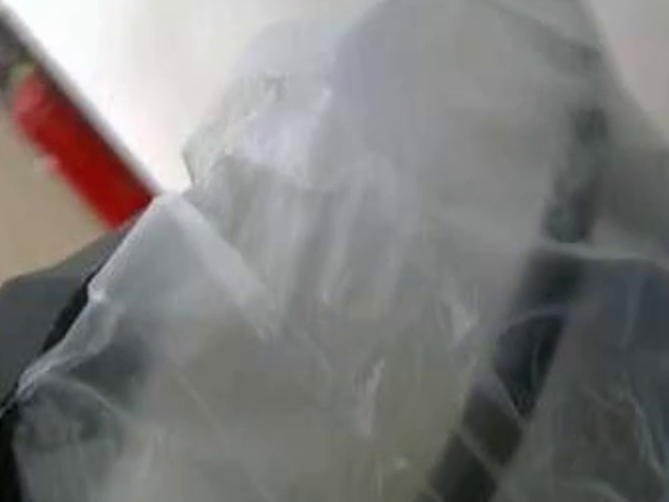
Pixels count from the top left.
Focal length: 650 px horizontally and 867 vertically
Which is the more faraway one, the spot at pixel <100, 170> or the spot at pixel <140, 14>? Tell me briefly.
The spot at pixel <100, 170> is farther.
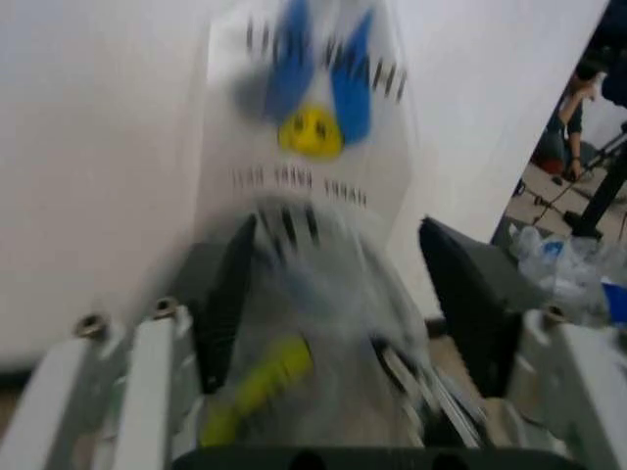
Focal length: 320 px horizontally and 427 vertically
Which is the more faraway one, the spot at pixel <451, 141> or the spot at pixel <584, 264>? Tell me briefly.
The spot at pixel <584, 264> is farther.
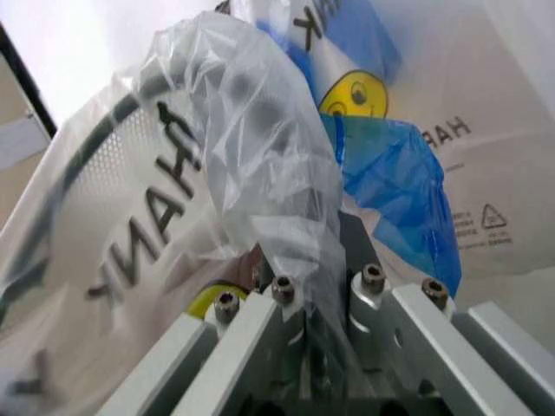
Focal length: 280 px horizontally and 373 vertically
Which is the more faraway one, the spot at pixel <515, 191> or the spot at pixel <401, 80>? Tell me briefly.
The spot at pixel <401, 80> is farther.
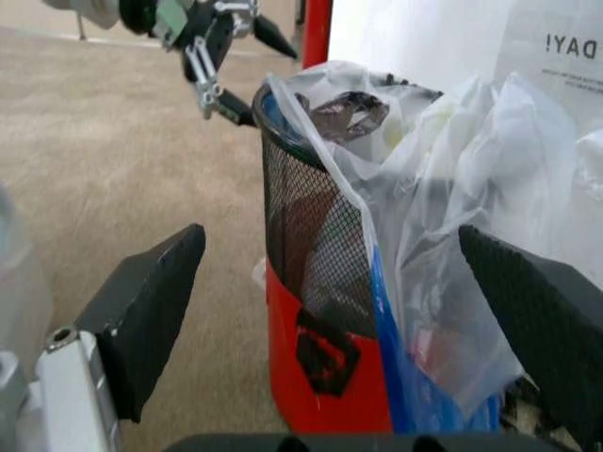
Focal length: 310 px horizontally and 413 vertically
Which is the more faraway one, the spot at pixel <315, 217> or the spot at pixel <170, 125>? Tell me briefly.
The spot at pixel <170, 125> is farther.
